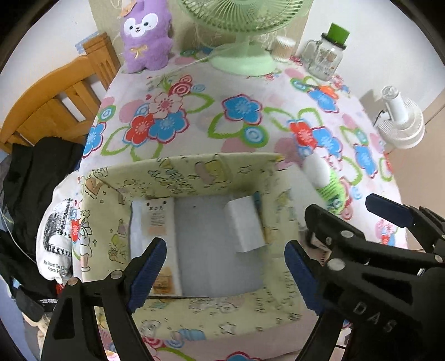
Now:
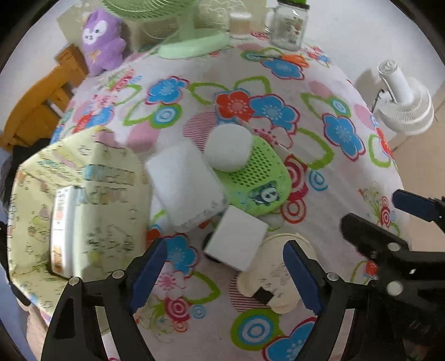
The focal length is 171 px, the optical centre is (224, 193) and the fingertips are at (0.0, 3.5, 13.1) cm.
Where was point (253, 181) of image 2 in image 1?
[329, 194]
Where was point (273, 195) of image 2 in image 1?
[339, 203]
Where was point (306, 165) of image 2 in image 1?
[349, 182]
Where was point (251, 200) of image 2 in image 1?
[329, 206]
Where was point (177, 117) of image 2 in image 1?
[266, 139]
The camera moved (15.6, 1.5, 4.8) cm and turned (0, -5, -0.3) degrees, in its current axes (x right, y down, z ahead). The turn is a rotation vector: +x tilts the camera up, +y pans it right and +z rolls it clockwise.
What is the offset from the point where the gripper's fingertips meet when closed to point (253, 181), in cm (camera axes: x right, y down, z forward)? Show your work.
Same point in image 1: (329, 194)
Lens distortion: too large to triangulate
Depth ≈ 17.2 cm
Right of the camera = (x - centre x) × depth / focal length = (253 - 224) × 17.2 / 171 = 2.9 cm
Down from the camera = (y - centre y) × depth / focal length = (181 - 193) × 17.2 / 171 = -1.2 cm
From the fingertips = (right, down, depth) - fingertips = (2.9, -1.2, 17.2) - (0.0, 3.5, 13.1) = (2.9, -4.7, 4.1) cm
Between the fingers? no
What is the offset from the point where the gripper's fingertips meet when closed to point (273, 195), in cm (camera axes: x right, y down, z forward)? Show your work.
Same point in image 1: (339, 203)
Lens distortion: too large to triangulate
Depth ≈ 16.7 cm
Right of the camera ≈ 5.0 cm
Down from the camera ≈ 0.2 cm
From the fingertips = (right, down, depth) - fingertips = (5.0, 0.2, 16.7) - (0.0, 3.5, 13.1) = (5.0, -3.3, 3.6) cm
Between the fingers? no
